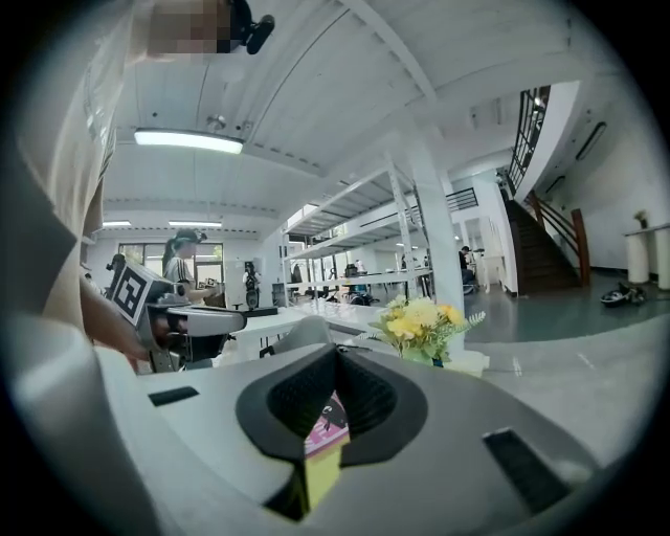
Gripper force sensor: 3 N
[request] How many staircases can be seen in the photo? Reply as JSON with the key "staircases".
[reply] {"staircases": 1}
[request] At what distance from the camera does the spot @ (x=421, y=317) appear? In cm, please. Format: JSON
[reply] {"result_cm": 28}
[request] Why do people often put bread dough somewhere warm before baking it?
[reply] Warmth helps the yeast work faster, so the dough rises.
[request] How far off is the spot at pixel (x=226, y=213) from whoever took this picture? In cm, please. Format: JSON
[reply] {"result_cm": 317}
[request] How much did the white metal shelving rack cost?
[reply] I can't tell what the rack cost from a photo.
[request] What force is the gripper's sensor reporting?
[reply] 3 N
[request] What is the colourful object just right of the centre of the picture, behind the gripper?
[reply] It is a bunch of yellow and white flowers with green leaves.
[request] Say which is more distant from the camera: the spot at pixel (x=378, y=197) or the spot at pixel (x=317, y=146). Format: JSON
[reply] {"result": "spot at pixel (x=317, y=146)"}
